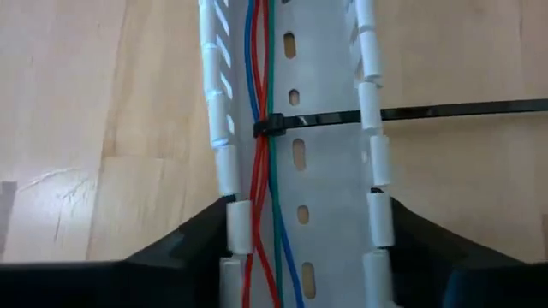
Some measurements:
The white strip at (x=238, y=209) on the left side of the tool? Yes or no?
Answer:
Yes
